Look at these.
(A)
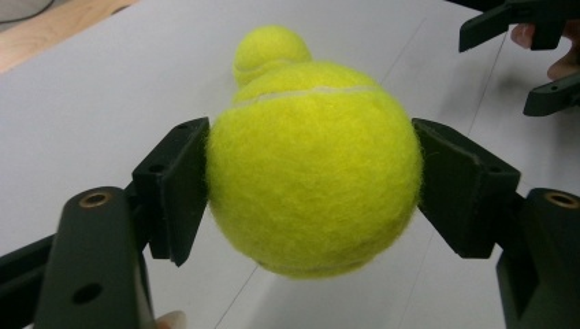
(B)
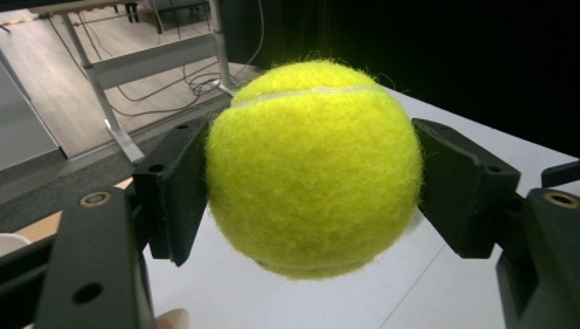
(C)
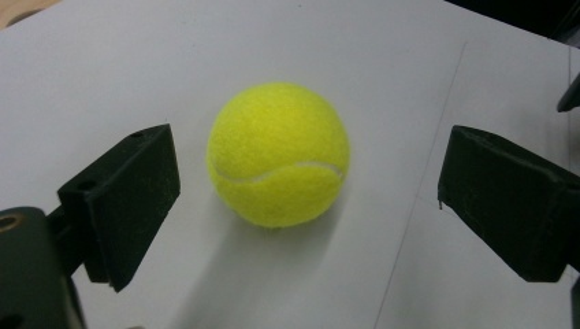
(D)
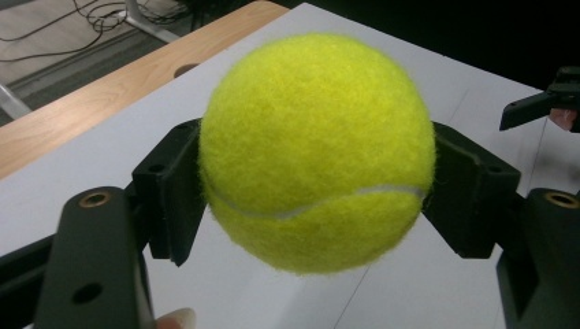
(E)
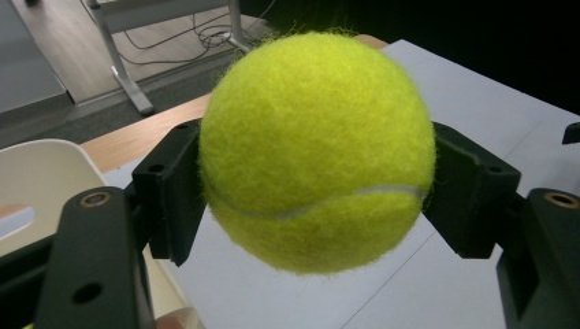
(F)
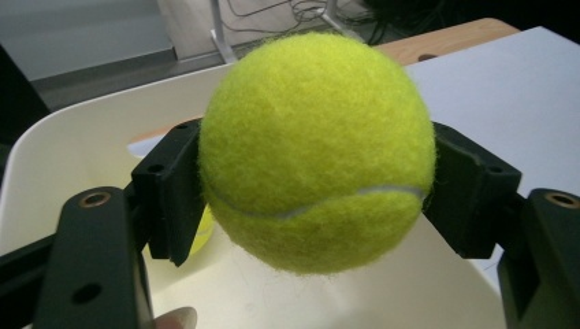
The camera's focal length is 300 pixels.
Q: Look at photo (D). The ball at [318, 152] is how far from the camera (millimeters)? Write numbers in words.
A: sixty-nine millimetres
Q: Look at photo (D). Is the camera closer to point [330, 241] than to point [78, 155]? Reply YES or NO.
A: YES
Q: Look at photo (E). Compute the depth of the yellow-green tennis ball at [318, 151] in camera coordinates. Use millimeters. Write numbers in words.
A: seventy millimetres
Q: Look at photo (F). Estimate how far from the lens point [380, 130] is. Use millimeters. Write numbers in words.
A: seventy-two millimetres
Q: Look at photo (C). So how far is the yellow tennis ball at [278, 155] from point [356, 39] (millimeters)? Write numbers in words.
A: one hundred ninety-three millimetres
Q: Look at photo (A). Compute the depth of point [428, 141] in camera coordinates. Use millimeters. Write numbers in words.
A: ninety-eight millimetres
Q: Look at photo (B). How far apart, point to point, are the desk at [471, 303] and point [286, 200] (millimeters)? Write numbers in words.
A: three hundred nine millimetres
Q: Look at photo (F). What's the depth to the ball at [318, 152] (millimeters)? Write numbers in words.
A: seventy millimetres
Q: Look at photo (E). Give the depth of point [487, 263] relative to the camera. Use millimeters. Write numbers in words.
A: two hundred ninety-five millimetres
